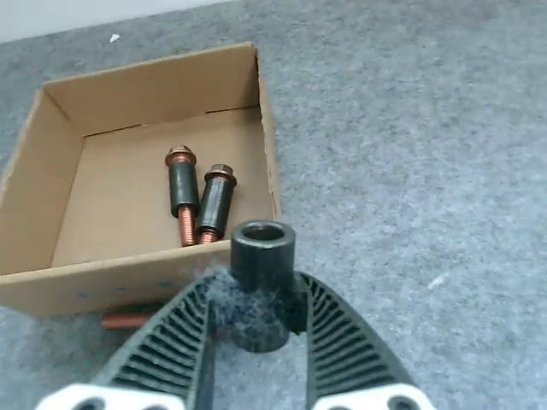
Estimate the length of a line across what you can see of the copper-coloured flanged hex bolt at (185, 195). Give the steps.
True size: about 1.7 cm
Edge pixels: (170, 197), (197, 194)
Size in the image = sqrt((197 - 170)^2 + (197 - 194)^2) = 27 px
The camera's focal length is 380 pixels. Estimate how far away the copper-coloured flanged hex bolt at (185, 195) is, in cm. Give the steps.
Depth = focal length * true size / size in the image = 380 * 1.7 / 27 = 23.9 cm
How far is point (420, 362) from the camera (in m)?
0.184
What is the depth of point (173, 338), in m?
0.092
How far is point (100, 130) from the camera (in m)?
0.302
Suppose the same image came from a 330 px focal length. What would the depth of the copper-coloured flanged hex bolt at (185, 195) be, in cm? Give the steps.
Depth = focal length * true size / size in the image = 330 * 1.7 / 27 = 20.8 cm
